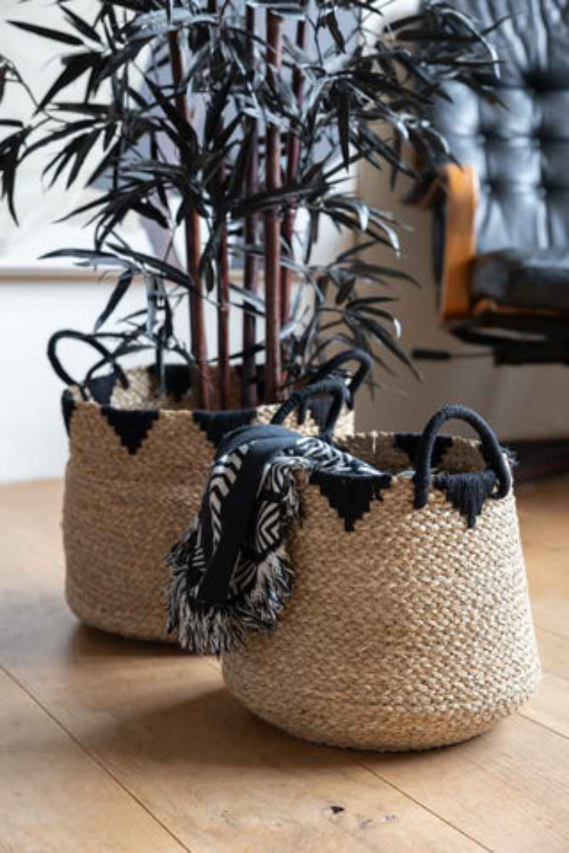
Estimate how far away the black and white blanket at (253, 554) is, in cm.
198.7
